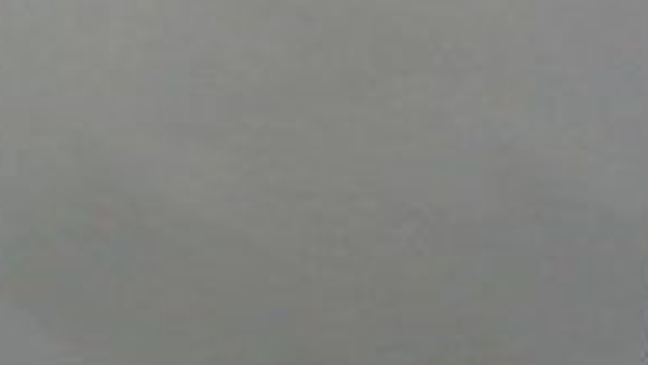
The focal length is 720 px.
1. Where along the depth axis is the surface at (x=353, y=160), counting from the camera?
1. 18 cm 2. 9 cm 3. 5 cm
1.
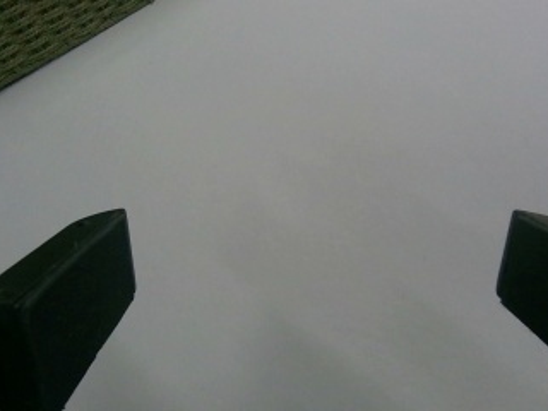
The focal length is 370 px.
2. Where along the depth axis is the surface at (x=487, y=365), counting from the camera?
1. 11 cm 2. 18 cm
2.
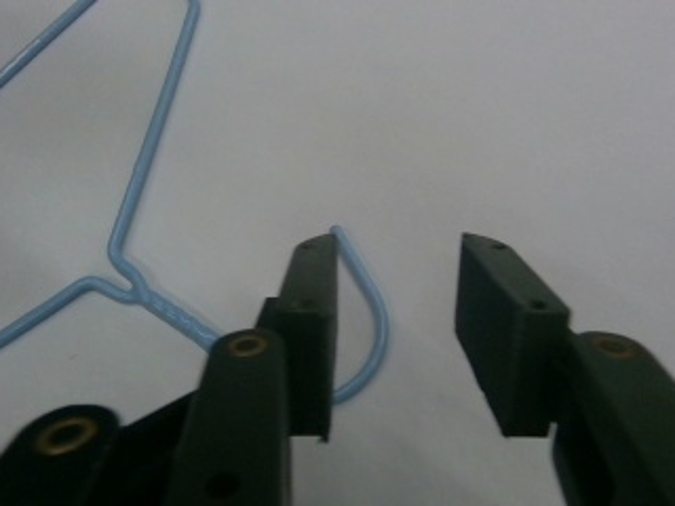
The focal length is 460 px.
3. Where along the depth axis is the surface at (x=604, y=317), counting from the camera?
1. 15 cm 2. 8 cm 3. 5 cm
1.
